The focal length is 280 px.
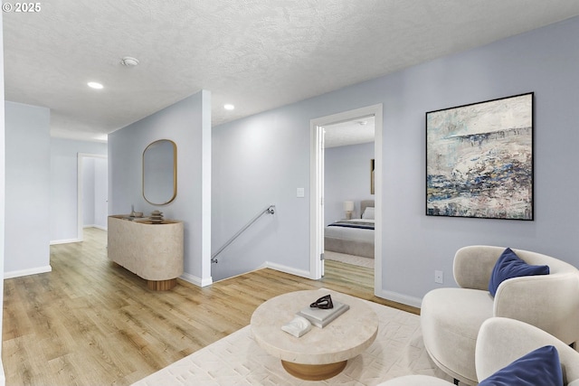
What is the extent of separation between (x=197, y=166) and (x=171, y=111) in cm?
114

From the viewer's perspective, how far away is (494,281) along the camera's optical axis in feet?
5.98

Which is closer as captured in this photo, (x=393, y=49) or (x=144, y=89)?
(x=393, y=49)

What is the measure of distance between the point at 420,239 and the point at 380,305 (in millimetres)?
781

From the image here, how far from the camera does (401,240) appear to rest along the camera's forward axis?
9.62ft

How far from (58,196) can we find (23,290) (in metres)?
3.94

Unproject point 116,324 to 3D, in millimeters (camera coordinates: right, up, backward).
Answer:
(-1527, -1164, -2479)

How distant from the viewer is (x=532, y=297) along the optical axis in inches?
57.3

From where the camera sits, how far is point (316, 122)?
3.67 metres

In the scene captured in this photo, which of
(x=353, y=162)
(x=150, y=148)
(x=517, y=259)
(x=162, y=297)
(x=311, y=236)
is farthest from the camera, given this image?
(x=353, y=162)

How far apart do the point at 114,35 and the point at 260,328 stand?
2.46 m

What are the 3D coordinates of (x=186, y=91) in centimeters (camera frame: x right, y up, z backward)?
(-128, 127, -352)

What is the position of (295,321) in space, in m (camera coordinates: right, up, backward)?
(0.03, -0.76, -1.67)

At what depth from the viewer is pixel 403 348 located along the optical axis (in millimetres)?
2057

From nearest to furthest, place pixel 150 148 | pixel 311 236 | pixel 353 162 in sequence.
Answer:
pixel 311 236, pixel 150 148, pixel 353 162

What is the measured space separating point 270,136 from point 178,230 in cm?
190

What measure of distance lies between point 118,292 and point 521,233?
407 centimetres

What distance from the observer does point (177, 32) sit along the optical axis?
7.29ft

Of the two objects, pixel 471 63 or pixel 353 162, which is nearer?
pixel 471 63

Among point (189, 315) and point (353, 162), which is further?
point (353, 162)

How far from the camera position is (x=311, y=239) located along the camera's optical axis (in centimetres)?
370

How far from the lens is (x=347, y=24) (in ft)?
6.94

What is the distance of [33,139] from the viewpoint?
4145 mm
